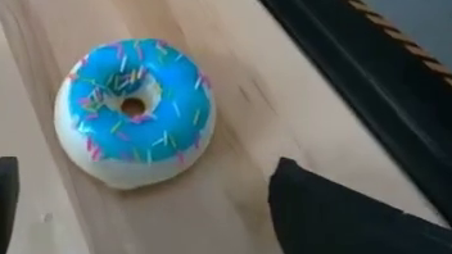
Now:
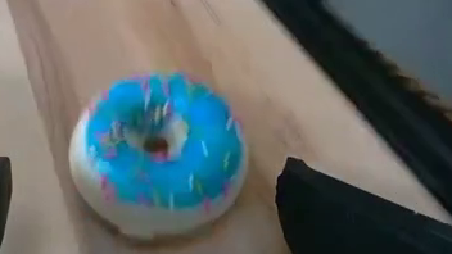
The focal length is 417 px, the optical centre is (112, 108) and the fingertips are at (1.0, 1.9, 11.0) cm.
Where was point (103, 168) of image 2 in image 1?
[86, 131]
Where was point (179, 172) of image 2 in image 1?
[154, 130]
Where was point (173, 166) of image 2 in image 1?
[149, 125]
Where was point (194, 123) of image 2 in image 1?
[167, 86]
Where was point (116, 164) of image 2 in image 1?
[98, 127]
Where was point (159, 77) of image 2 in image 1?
[134, 43]
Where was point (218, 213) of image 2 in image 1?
[191, 162]
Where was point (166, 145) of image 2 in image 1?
[142, 105]
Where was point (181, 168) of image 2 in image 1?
[156, 127]
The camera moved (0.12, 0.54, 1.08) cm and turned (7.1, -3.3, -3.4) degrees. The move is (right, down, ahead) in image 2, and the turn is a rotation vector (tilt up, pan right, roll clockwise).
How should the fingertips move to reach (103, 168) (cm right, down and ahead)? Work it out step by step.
In image 1: (86, 131)
Lens distortion: small
Corrected for the turn = (86, 131) rotated by (-7.1, 3.3, 3.4) degrees = (107, 182)
Shift in y = 182 - 168 = 14 px
Pixels from centre = 182 - 108 = 74 px
Depth = (focal length * move down - pixels from centre * move ahead) / shift = (417 * 0.54 - 74 * 1.08) / 14 = (225.18 - 79.92) / 14 = 145.26 / 14 = 10.4 cm
Right of the camera = (x - centre x) * depth / focal length = (103 - 112) * 10.4 / 417 = -0.2 cm
Down from the camera = (y - centre y) * depth / focal length = (168 - 108) * 10.4 / 417 = 1.5 cm
Offset = (right, down, depth) - fingertips = (-0.2, 1.5, 10.4) - (1.0, 1.9, 11.0) = (-1.2, -0.4, -0.6) cm
Between the fingers? yes
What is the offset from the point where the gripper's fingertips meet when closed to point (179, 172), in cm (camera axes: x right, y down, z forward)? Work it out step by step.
In image 1: (154, 130)
Lens distortion: small
Corrected for the turn = (154, 130) rotated by (-7.1, 3.3, 3.4) degrees = (176, 186)
Shift in y = 186 - 172 = 14 px
Pixels from centre = 186 - 108 = 78 px
Depth = (focal length * move down - pixels from centre * move ahead) / shift = (417 * 0.54 - 78 * 1.08) / 14 = (225.18 - 84.24) / 14 = 140.94 / 14 = 10.1 cm
Right of the camera = (x - centre x) * depth / focal length = (179 - 112) * 10.1 / 417 = 1.6 cm
Down from the camera = (y - centre y) * depth / focal length = (172 - 108) * 10.1 / 417 = 1.6 cm
Offset = (right, down, depth) - fingertips = (1.6, 1.6, 10.1) - (1.0, 1.9, 11.0) = (0.6, -0.3, -0.9) cm
Between the fingers? yes
